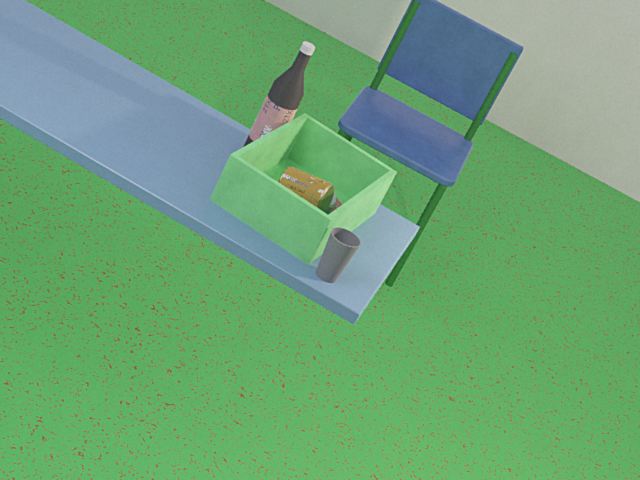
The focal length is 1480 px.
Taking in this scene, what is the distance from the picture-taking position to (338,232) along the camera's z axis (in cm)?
312.7

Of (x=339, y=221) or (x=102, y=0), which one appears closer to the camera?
(x=339, y=221)

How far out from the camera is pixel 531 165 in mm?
6543

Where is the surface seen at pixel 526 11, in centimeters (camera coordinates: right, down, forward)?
(90.7, -100.3, 651.5)

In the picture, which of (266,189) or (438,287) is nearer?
(266,189)

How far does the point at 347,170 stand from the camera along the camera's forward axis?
3464mm

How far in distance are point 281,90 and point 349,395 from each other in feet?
4.583

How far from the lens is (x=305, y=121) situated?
3470mm

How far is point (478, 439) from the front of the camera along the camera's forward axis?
15.040 feet

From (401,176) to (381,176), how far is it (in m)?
2.468

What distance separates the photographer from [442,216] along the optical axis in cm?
575.3

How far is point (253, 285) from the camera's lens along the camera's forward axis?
476.5cm

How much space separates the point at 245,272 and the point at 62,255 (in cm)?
64.3

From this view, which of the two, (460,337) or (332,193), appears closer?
(332,193)

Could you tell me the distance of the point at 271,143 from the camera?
332.7 cm

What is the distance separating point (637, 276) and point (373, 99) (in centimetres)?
154.4

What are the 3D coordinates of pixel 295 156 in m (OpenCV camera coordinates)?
(-0.058, -0.197, 3.510)
